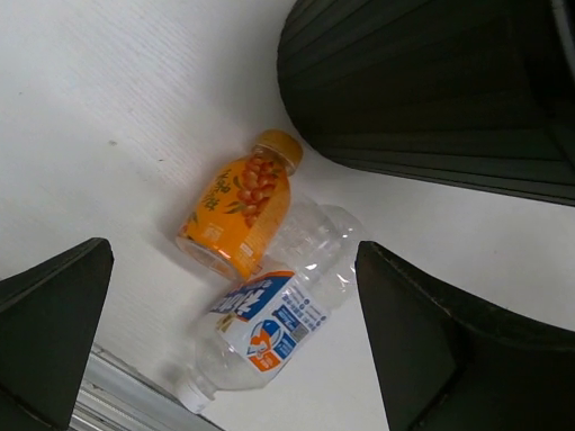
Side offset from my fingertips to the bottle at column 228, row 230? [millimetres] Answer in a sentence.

It comes to 8mm left.

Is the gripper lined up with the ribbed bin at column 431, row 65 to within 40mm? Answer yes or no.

no

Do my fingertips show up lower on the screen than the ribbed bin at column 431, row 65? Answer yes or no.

Yes.

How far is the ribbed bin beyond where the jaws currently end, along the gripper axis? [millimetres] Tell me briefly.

Approx. 89mm.

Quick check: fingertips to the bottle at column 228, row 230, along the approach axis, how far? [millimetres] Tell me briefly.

Still 97mm.

